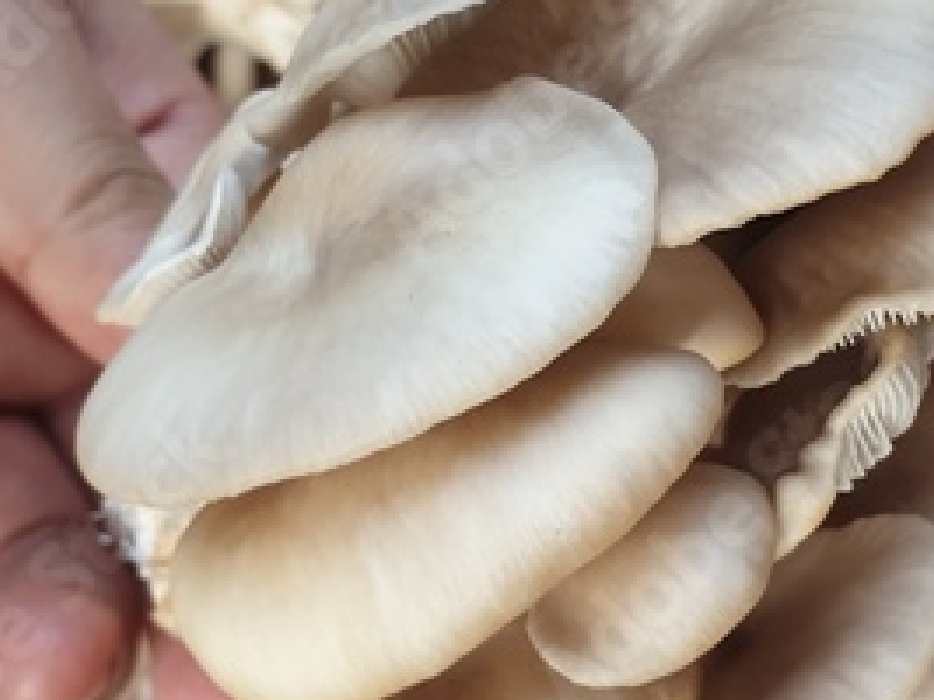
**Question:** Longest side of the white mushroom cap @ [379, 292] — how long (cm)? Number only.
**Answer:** 7.5

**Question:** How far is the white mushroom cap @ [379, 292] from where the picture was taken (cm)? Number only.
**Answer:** 32.2

